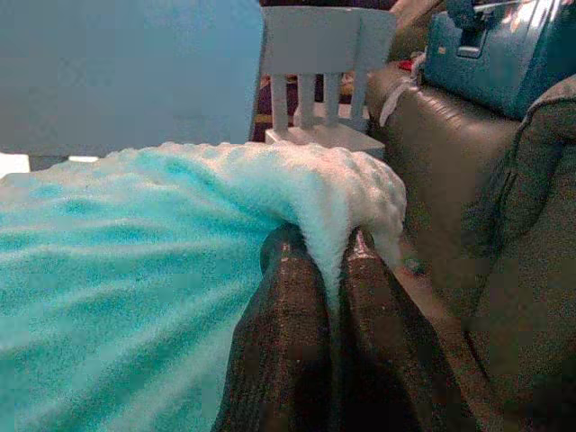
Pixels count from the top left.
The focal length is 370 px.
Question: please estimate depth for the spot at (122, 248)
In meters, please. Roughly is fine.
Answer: 0.11

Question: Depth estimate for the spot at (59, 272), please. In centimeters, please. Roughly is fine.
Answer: 10

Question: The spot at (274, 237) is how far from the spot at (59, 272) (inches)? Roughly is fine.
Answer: 2

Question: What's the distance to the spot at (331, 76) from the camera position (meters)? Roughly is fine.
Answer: 1.24

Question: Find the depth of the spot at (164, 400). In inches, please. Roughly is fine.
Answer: 3

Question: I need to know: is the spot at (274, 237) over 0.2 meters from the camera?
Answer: nope

